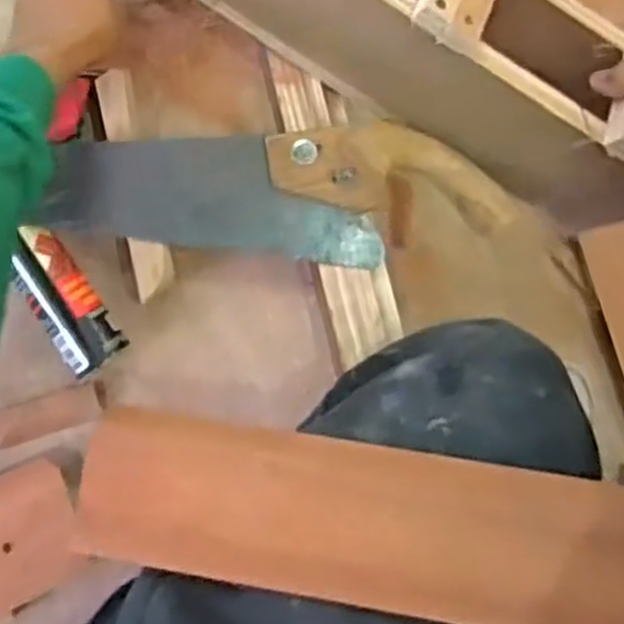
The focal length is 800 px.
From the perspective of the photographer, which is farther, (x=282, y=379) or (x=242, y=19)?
(x=282, y=379)

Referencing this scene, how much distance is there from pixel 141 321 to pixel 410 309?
1.504 ft

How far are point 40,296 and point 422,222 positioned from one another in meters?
0.56

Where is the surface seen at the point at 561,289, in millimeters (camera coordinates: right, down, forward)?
(290, -38, 1047)

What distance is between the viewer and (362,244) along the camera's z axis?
2.012 ft

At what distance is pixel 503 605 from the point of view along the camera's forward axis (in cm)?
50.5

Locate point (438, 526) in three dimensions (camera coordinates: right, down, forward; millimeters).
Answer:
(65, 114, 504)

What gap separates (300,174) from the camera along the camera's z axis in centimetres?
59.2

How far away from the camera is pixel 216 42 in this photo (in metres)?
0.65

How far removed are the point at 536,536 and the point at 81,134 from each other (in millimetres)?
408

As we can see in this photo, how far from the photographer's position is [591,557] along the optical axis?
510 millimetres

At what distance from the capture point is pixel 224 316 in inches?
24.98

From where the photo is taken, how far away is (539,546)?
0.51 m

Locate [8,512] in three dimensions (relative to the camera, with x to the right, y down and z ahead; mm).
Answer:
(-221, 143, 588)

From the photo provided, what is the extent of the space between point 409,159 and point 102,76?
0.24 m

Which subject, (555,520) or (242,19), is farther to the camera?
(242,19)

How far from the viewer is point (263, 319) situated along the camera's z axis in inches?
25.22

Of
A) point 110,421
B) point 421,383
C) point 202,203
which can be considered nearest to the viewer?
point 110,421

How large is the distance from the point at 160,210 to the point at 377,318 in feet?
0.59

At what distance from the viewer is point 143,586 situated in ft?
1.62

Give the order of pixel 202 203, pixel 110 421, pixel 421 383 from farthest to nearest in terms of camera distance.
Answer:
1. pixel 202 203
2. pixel 421 383
3. pixel 110 421

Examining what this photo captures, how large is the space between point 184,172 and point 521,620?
345 mm

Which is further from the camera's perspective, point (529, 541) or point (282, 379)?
point (282, 379)
